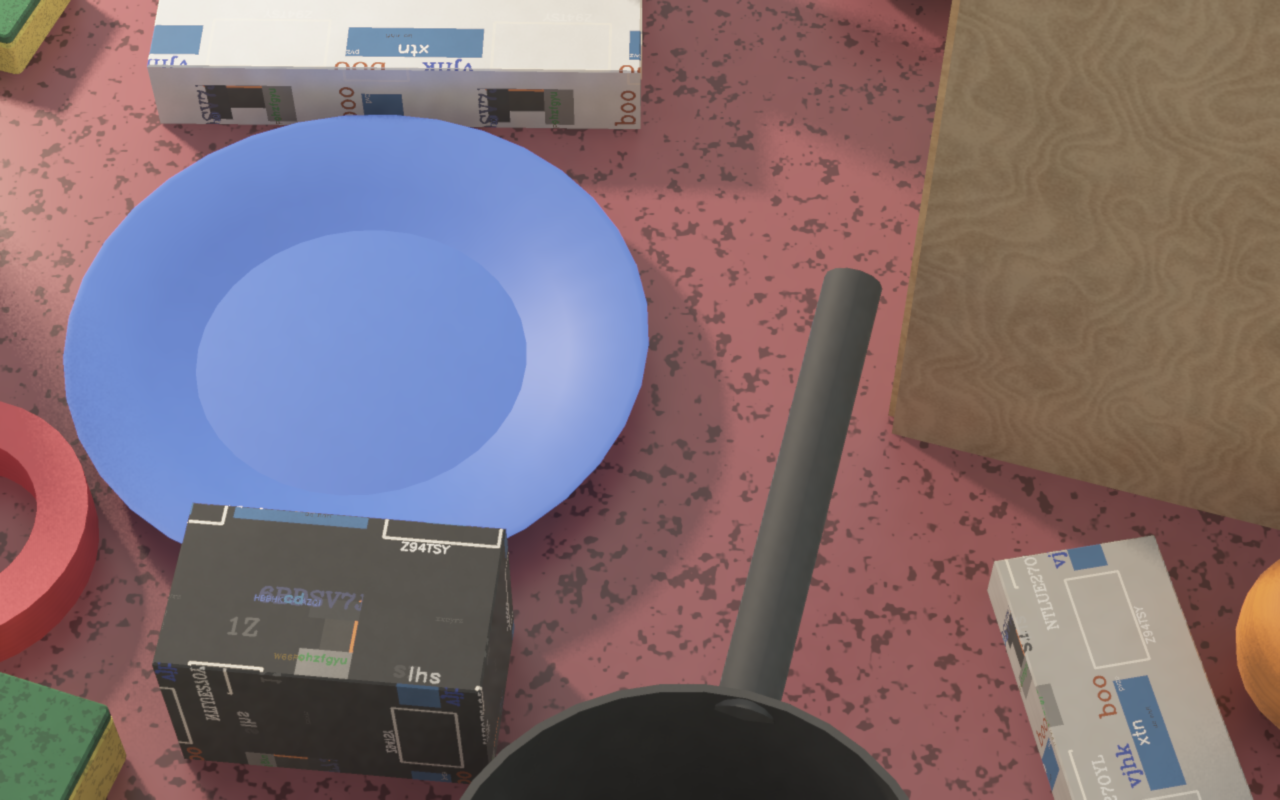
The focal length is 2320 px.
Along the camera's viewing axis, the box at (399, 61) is 1.03 m out.
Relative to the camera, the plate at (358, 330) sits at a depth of 0.99 m.
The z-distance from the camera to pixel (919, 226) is 0.87 m.
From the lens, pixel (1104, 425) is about 0.91 m away.
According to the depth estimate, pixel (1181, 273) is 0.83 m from the camera.
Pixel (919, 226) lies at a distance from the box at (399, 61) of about 0.28 m.
